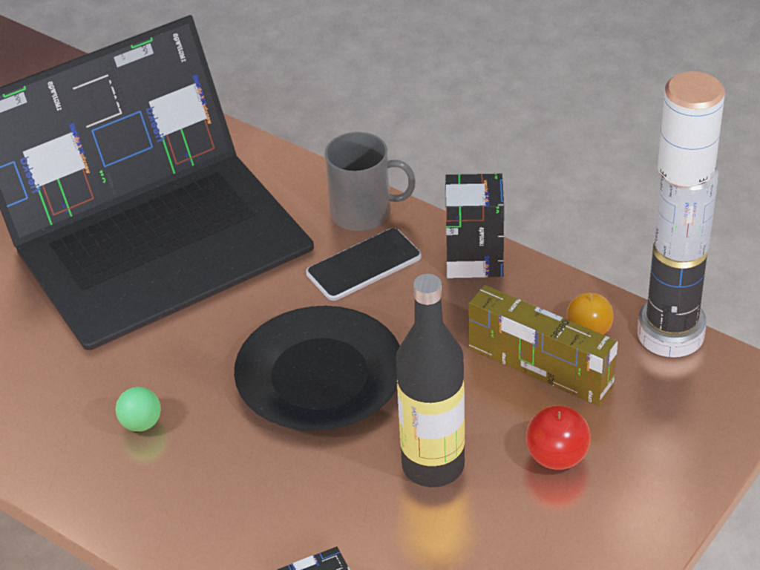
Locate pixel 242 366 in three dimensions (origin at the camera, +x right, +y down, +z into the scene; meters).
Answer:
(-0.174, 0.103, 2.128)

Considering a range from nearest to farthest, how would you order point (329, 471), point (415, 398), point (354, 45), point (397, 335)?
point (415, 398) → point (329, 471) → point (397, 335) → point (354, 45)

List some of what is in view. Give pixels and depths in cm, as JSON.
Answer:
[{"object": "can", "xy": [675, 292], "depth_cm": 205.5}, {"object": "plate", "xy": [318, 368], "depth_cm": 213.5}]

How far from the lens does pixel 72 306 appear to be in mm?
2222

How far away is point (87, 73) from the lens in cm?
230.4

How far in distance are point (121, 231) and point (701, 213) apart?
0.815 meters

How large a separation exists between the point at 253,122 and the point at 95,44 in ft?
1.673

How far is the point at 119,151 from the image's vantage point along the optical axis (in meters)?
2.350

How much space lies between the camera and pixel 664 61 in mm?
3903

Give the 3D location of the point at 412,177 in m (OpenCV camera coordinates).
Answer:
(0.044, -0.146, 2.295)

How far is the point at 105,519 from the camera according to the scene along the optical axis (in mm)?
1981

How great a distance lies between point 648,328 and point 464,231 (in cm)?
26.8

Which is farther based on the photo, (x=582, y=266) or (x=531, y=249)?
(x=582, y=266)

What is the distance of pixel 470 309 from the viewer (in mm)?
2101

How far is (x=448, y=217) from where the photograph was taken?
7.125 feet

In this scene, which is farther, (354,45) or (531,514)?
(354,45)

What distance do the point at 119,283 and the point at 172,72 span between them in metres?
0.320

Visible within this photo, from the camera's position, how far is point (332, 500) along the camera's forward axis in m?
1.987
